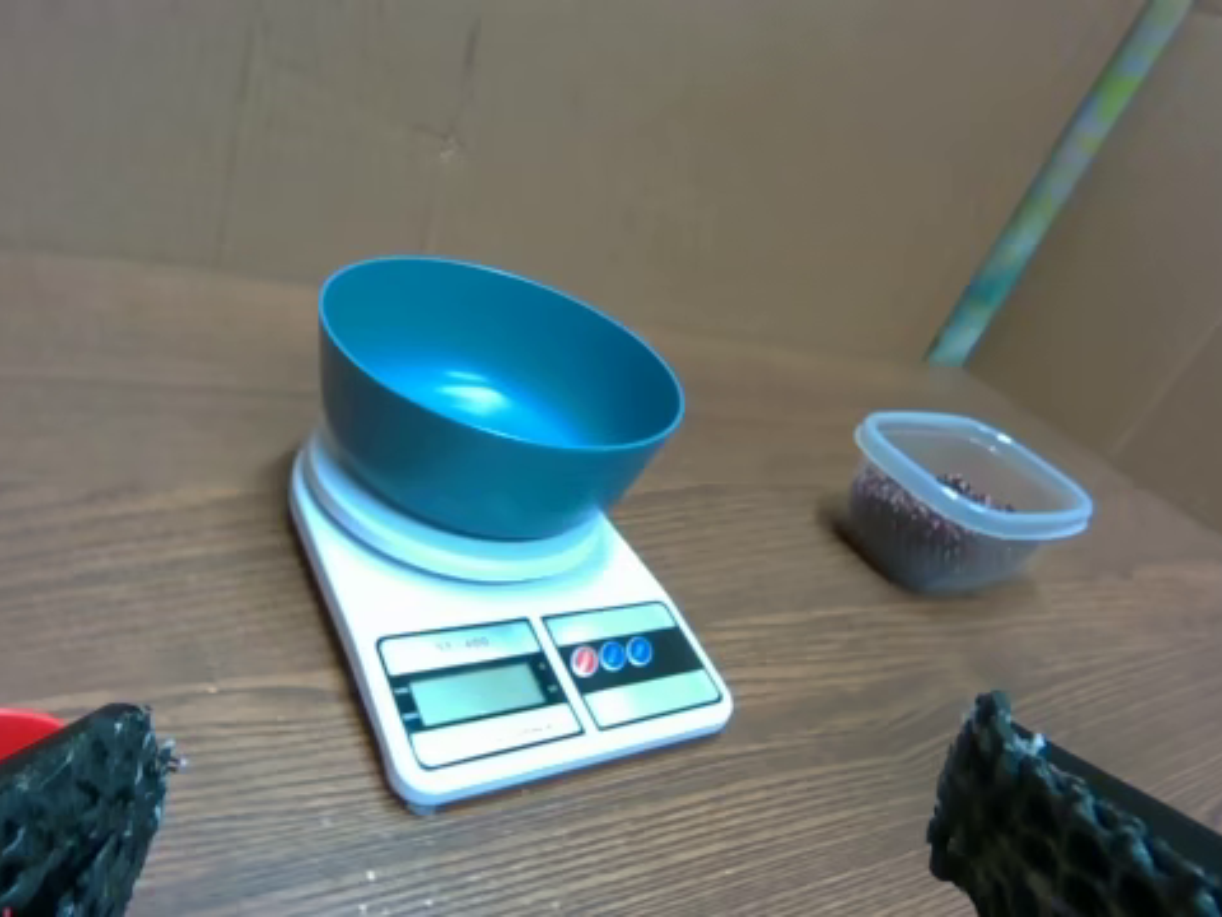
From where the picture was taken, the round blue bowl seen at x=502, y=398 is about 446 mm away.
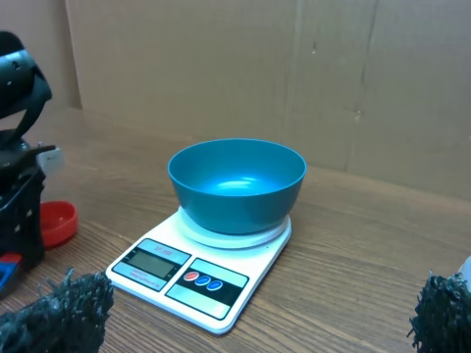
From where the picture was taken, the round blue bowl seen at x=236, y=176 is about 468 mm away.
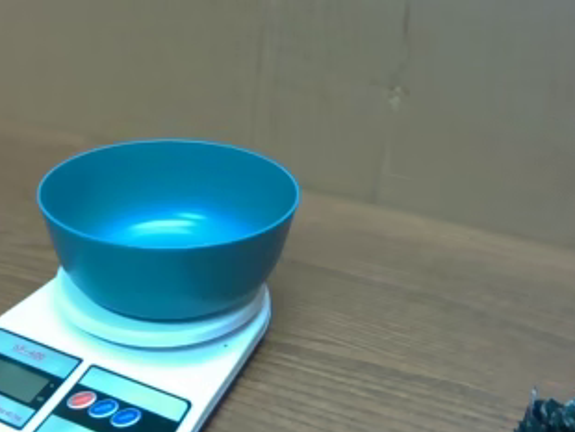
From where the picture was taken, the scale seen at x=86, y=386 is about 338 mm away.
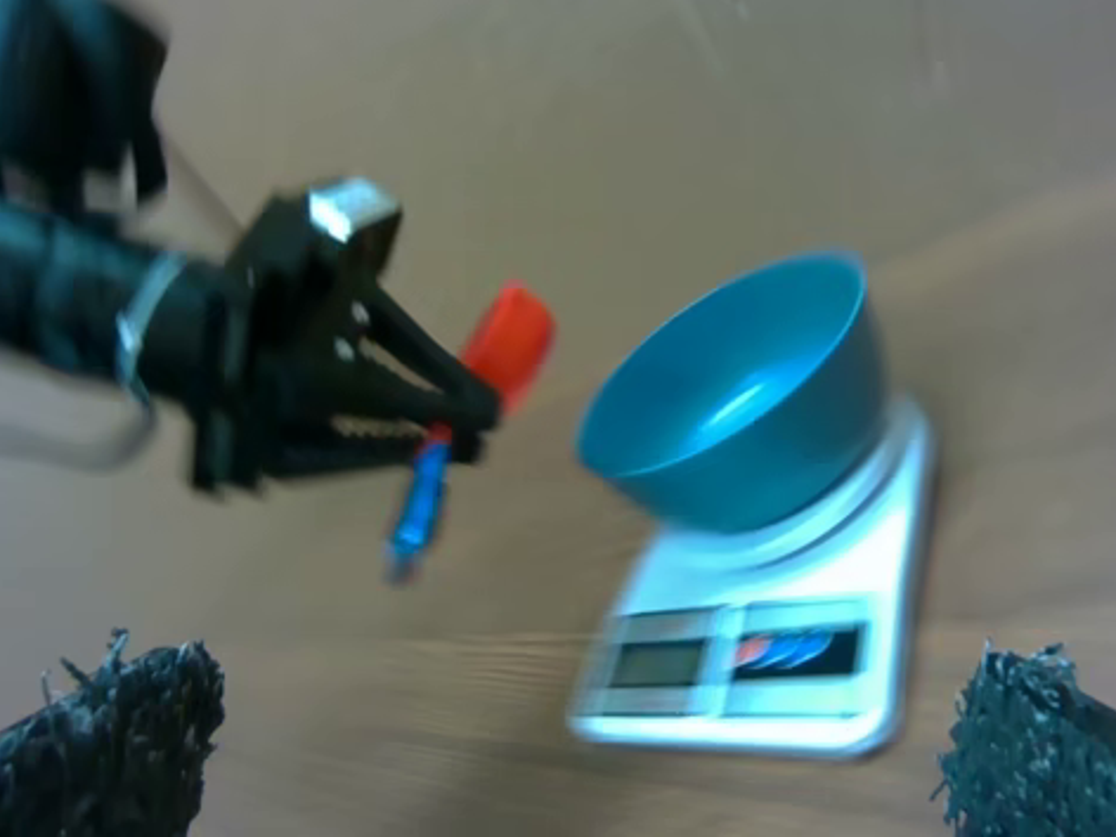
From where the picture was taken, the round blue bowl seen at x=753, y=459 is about 322 mm away.
